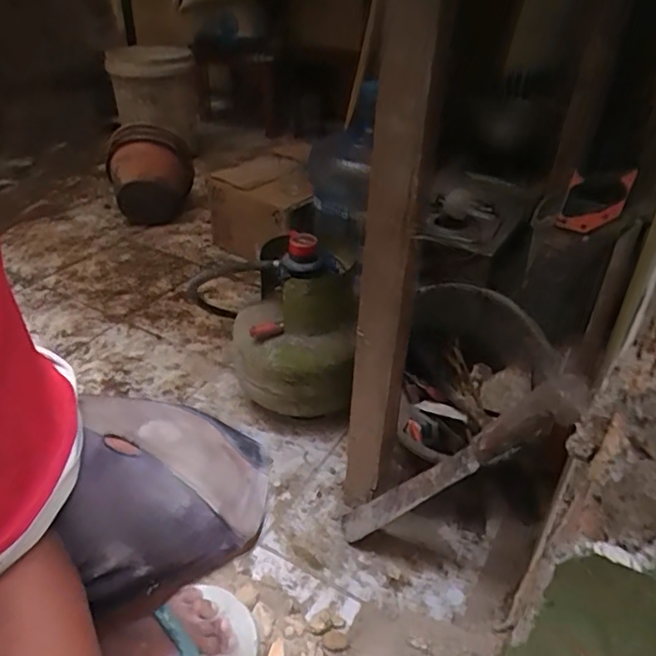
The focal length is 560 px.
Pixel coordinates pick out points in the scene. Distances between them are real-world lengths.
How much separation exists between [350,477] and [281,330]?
0.26m

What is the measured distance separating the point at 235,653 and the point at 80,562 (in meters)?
0.39

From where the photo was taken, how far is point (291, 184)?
1391 millimetres

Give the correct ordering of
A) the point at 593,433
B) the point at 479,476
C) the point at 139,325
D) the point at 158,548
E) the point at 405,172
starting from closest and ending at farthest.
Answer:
the point at 158,548, the point at 593,433, the point at 405,172, the point at 479,476, the point at 139,325

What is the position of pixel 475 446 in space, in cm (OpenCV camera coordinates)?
(17.5, 14.1, 67.1)

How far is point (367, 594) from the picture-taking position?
77.2cm

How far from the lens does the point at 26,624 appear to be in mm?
325

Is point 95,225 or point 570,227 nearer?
point 570,227

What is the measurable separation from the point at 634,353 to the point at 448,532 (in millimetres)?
523

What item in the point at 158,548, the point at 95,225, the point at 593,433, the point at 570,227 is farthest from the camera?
the point at 95,225

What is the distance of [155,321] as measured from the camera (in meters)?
1.28

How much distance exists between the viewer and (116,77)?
1.96 metres

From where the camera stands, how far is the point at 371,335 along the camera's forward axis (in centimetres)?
69.3

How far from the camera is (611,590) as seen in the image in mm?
356

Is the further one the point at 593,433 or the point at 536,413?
the point at 536,413

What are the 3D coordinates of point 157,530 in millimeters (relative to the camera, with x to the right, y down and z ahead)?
(-106, 126, 351)

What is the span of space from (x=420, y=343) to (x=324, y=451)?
0.826 ft

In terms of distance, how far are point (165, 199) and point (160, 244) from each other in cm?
17.1

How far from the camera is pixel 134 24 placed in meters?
2.21

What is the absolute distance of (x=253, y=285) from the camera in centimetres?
138.6

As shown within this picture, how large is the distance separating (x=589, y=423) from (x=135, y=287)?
1201mm

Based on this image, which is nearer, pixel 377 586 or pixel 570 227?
pixel 377 586

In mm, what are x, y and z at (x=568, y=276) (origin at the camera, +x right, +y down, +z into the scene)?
(512, -109, 1203)
